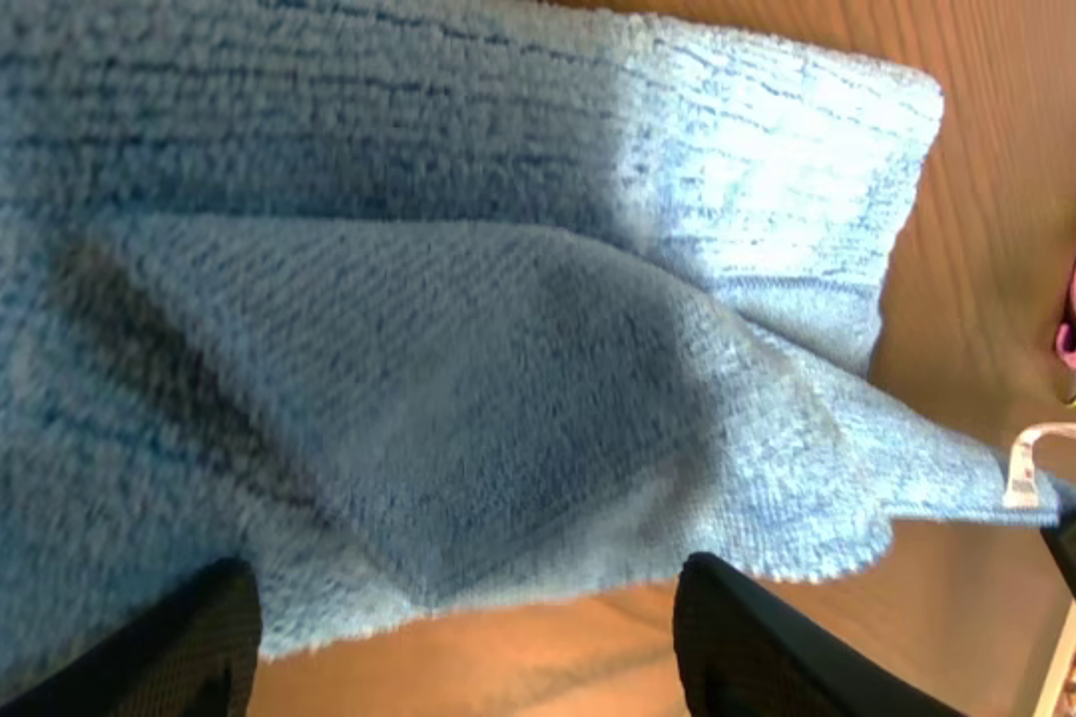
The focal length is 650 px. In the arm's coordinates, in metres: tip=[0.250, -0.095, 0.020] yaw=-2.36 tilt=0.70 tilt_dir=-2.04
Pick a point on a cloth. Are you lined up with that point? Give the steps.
Cloth: pixel (359, 291)
Where the gripper would land if lowered straight down: (419, 566)
Gap right in the image: about -0.005 m
Gap up in the image: about 0.043 m
Image right, in the arm's axes = (cos(yaw), sin(yaw)) = (cos(-2.36), sin(-2.36)) = (-0.710, -0.704)
Image up, in the arm's axes = (-sin(yaw), cos(yaw)) = (0.704, -0.710)
Move = gap right * image right + gap up * image up = -0.005 * (-0.710, -0.704) + 0.043 * (0.704, -0.710) = (0.034, -0.027) m
New position = tip + move = (0.250, -0.095) + (0.034, -0.027) = (0.284, -0.122) m
Distance to move = sqrt(0.034^2 + (-0.027)^2) = 0.043 m
Lined up (within 0.02 m)? 0.043 >= 0.02, so no
